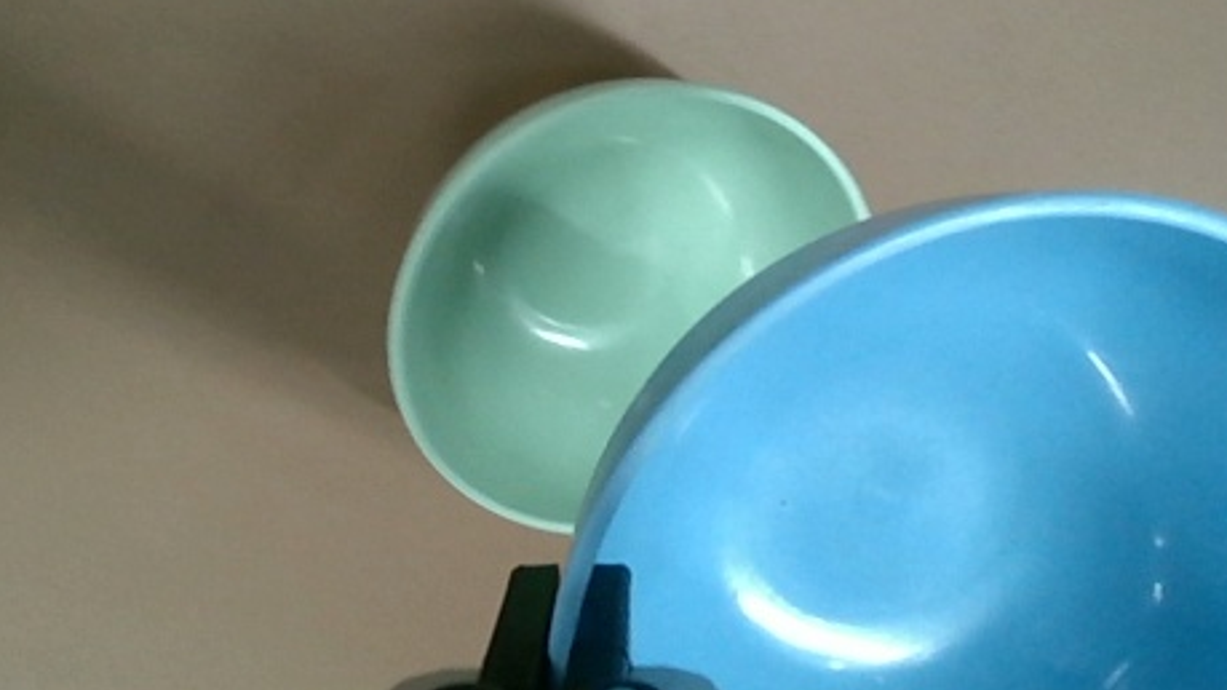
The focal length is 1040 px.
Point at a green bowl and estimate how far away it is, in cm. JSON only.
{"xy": [592, 228], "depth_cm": 30.8}
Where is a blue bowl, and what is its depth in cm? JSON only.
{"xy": [1062, 488], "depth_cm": 18.1}
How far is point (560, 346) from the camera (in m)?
0.319
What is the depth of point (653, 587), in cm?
17.0
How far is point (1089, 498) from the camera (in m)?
0.179
